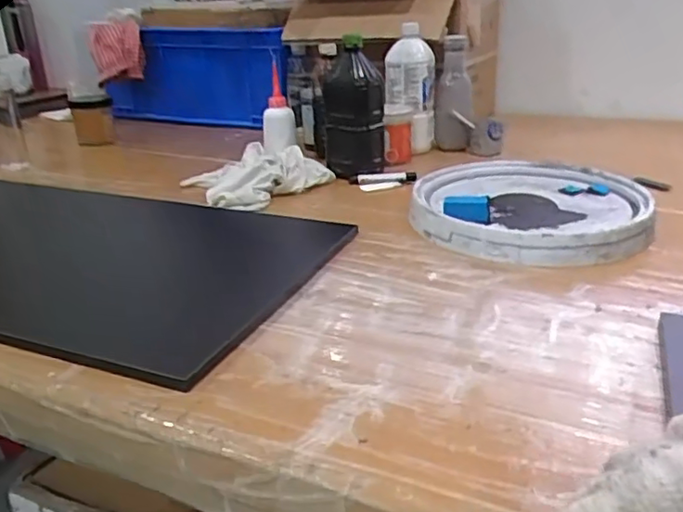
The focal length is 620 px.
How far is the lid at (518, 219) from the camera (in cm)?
82.1
